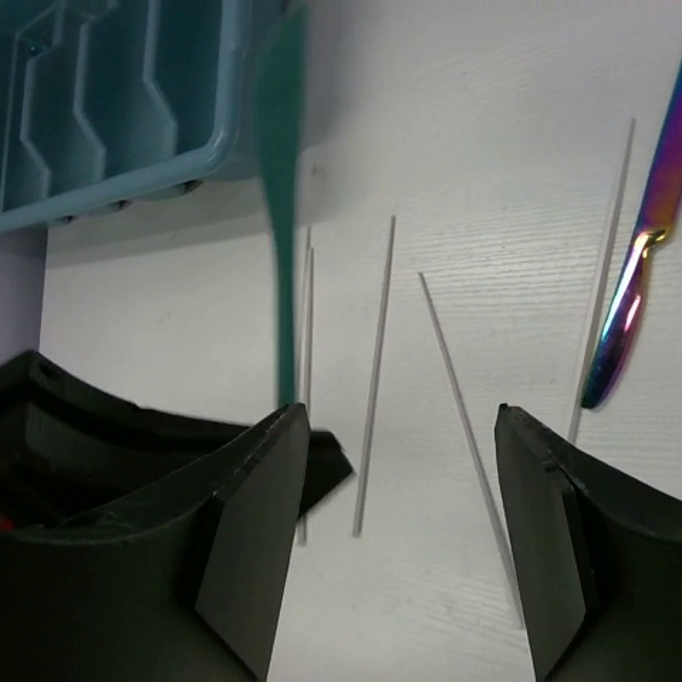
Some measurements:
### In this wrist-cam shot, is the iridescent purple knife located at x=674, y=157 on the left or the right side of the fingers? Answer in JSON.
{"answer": "right"}

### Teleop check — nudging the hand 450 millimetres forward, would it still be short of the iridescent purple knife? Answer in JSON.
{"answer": false}

